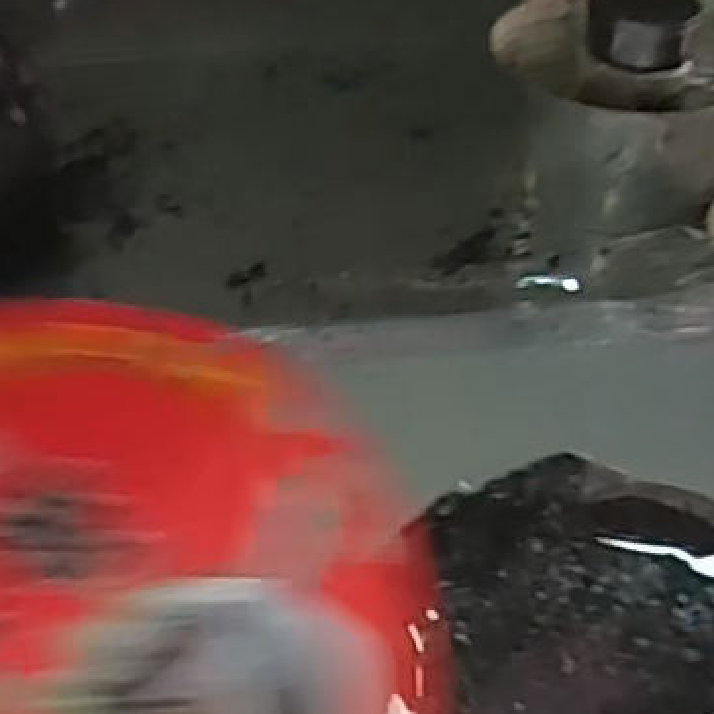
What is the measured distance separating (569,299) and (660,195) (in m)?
0.107

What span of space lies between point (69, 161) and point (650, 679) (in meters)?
0.635

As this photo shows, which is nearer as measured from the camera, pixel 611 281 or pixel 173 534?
pixel 173 534

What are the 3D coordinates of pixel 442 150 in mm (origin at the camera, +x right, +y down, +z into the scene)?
(65, -157, 840)

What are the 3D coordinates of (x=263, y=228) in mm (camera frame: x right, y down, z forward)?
(-66, -91, 793)

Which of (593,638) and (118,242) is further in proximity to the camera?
(118,242)

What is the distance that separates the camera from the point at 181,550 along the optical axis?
188mm

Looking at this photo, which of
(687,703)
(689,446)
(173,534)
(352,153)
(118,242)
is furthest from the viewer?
(352,153)

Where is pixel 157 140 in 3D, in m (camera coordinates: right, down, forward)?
(-0.155, -0.169, 0.875)

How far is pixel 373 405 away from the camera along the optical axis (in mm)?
717

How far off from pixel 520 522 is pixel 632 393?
402 millimetres

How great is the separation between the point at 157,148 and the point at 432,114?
0.709 feet

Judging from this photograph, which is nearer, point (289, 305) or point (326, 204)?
point (289, 305)

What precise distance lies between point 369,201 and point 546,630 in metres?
0.529

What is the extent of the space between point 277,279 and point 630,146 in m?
0.251

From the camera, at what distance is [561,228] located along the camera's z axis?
80.1 cm

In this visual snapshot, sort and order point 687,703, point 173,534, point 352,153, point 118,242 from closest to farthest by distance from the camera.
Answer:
point 173,534, point 687,703, point 118,242, point 352,153

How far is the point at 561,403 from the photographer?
0.727 m

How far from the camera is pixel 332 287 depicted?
725mm

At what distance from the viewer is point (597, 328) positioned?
721 mm

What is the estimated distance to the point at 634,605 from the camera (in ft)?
1.014

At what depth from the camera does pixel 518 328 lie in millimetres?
727

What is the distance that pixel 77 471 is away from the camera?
183 millimetres
